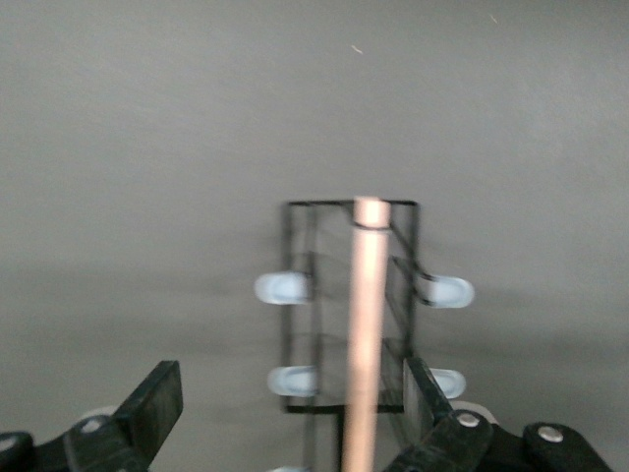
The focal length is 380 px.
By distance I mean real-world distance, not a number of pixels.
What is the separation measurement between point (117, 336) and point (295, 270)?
208 mm

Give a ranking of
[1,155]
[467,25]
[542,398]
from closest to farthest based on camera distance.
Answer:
[467,25] → [1,155] → [542,398]

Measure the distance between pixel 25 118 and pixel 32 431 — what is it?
34.3cm

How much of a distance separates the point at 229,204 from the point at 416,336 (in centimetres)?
24.1

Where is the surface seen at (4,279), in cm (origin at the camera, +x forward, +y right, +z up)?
(40.4, -33.5, -4.2)

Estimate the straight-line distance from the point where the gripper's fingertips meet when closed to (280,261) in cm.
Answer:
23.8

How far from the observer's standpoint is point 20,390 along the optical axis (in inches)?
16.62

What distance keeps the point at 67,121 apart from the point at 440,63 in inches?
14.73

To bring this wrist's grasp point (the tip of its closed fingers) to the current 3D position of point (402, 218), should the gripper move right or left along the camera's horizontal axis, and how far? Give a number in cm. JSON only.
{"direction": "right", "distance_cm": 9.7}

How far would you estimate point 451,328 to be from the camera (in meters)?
0.404

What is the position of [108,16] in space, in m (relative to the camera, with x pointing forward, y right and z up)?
(0.364, -0.201, 0.216)

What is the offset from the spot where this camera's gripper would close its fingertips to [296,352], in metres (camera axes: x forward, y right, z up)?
(0.246, -0.013, -0.059)

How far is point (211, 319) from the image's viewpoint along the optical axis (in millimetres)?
407

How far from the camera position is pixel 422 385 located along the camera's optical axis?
12.5cm

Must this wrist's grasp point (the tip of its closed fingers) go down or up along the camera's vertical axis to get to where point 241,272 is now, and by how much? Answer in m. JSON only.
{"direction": "up", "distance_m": 0.028}

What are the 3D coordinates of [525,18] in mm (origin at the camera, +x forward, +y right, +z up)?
(359, 197, 211)

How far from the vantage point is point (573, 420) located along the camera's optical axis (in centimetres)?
41.7

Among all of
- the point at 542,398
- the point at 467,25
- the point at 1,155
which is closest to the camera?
the point at 467,25

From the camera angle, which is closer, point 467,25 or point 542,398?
point 467,25

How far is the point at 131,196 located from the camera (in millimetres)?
389

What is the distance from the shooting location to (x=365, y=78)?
369 mm

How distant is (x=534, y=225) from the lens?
387 millimetres

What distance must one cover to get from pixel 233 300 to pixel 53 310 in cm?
19.7

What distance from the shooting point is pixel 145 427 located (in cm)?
12.1

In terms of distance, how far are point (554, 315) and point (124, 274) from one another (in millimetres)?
458

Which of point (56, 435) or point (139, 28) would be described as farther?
point (56, 435)
